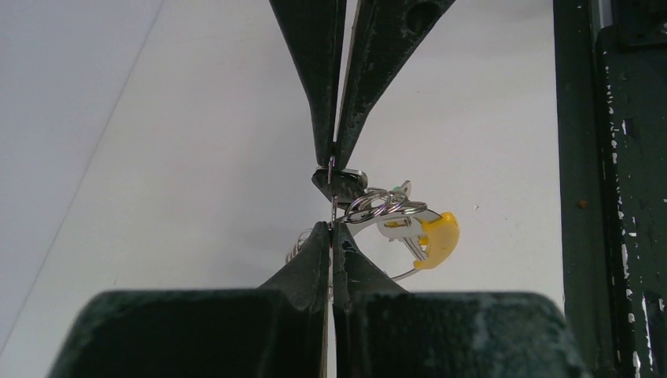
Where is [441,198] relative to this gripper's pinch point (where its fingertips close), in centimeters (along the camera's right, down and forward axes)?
(10.8, -1.1, 19.0)

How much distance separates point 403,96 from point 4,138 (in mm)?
565

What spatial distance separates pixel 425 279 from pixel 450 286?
0.075 feet

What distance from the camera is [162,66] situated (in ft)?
2.030

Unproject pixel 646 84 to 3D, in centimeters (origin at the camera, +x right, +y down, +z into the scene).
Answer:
(28.1, -9.7, 30.5)

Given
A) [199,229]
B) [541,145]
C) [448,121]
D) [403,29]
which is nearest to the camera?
[403,29]

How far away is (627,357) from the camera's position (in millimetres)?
246

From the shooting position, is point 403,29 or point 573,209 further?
point 573,209

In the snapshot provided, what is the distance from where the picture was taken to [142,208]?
1.629 ft

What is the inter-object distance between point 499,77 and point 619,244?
0.198m

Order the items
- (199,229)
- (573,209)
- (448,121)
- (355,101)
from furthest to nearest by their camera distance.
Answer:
(199,229) → (448,121) → (573,209) → (355,101)

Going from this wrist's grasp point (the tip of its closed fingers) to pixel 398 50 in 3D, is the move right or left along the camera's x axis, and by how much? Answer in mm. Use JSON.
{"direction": "right", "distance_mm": 18}

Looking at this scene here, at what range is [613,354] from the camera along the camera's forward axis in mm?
253

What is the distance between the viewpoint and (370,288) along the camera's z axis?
0.261 ft

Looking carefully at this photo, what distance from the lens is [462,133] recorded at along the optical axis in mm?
357

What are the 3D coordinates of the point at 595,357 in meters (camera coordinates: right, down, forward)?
(0.198, 0.127, 0.256)

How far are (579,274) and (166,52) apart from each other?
0.709 m

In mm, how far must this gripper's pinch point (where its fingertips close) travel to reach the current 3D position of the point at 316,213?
238

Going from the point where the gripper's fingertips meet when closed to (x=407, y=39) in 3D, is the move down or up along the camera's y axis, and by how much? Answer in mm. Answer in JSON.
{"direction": "up", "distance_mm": 56}

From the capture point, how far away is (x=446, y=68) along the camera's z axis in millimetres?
393

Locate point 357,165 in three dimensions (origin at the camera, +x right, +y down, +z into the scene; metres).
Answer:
(0.024, -0.030, 0.389)

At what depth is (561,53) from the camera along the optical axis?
1.161 ft

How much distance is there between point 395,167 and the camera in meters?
0.371

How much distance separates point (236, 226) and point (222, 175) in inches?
3.29

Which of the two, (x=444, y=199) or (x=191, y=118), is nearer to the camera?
(x=444, y=199)

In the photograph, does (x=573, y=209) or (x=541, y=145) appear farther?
(x=541, y=145)

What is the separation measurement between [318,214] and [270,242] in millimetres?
66
